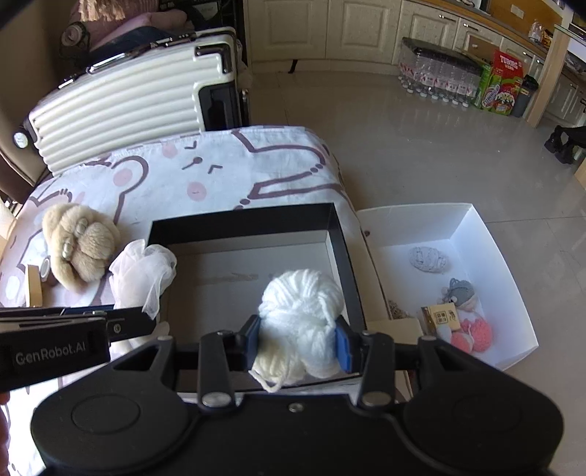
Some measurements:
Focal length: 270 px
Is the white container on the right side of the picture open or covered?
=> The white container is open at the top.
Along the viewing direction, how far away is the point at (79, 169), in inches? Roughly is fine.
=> 17 in
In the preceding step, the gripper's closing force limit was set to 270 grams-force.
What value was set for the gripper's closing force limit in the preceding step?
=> 270 grams-force
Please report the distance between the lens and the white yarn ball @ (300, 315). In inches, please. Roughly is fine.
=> 5 in
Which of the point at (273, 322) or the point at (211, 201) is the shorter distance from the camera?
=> the point at (273, 322)
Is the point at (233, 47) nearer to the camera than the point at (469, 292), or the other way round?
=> the point at (233, 47)
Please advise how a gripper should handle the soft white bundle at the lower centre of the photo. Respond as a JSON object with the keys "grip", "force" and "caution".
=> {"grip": "close the jaws around the middle of the bundle", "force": "gentle", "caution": "avoid snagging or trailing the loose strands"}
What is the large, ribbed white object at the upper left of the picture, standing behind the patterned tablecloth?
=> It is a hard-sided white suitcase.
